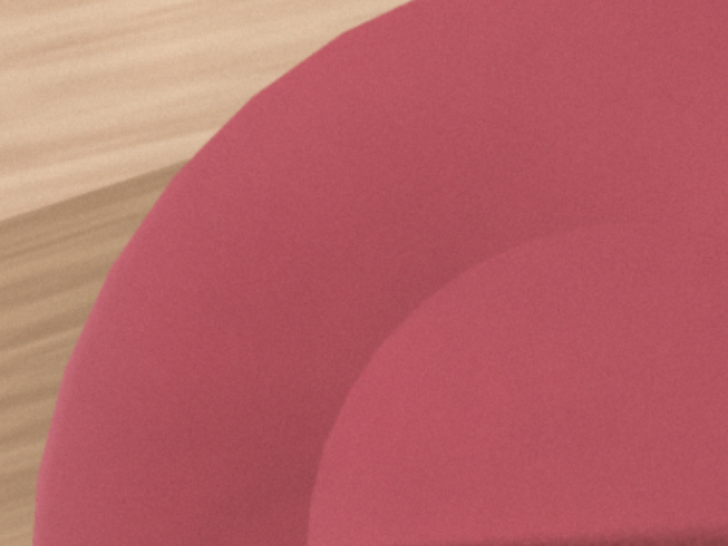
**Question:** Is the spot at pixel [112, 318] less than 0.08 metres out from the lens? Return a boolean.
**Answer:** False

**Question:** Is the camera more than 0.2 metres away from the plate at [556, 387]? Return a boolean.
**Answer:** False

**Question:** dist the plate at [556, 387] to the spot at pixel [723, 355]? In m, please. Roughly is fine.
**Answer:** I get 0.04 metres.

**Question:** the depth at the spot at pixel [692, 133]? In m, please. Roughly is fine.
**Answer:** It's about 0.17 metres away.

